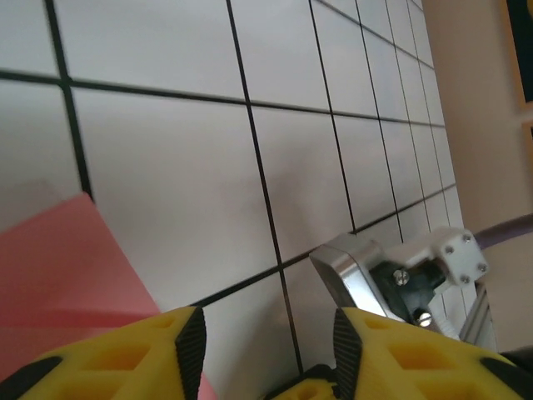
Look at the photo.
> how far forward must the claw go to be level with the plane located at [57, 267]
22 millimetres
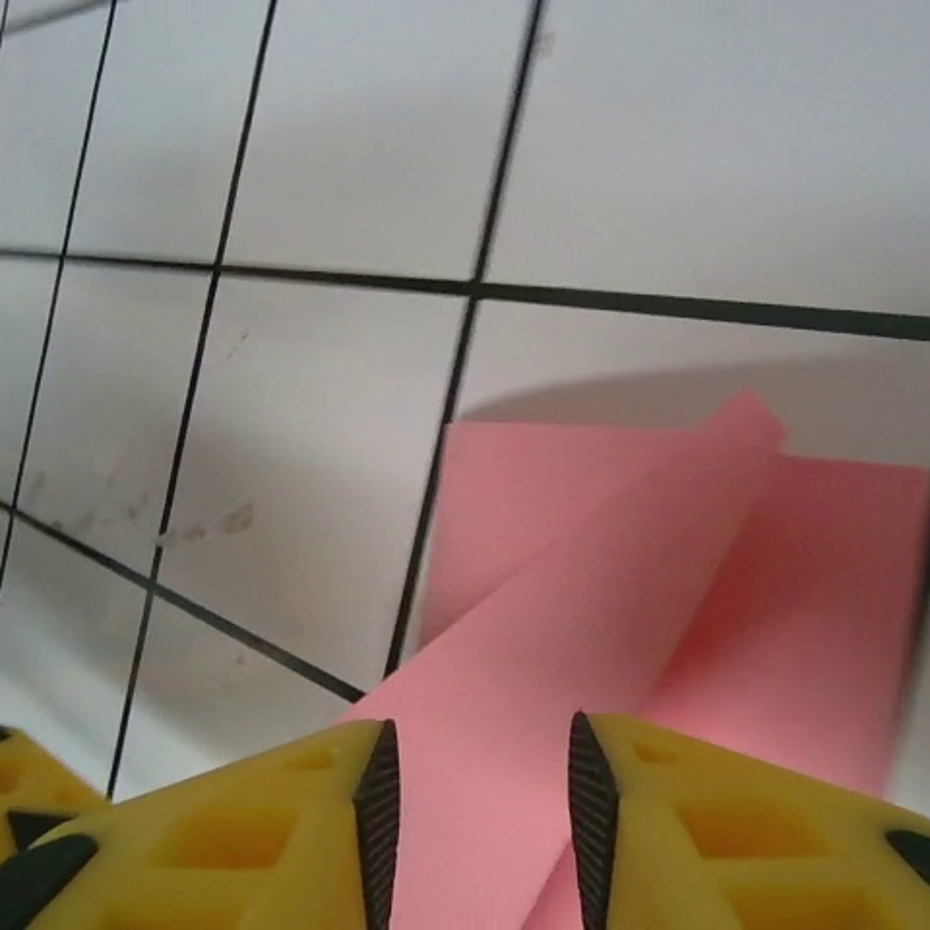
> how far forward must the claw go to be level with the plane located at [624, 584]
53 millimetres
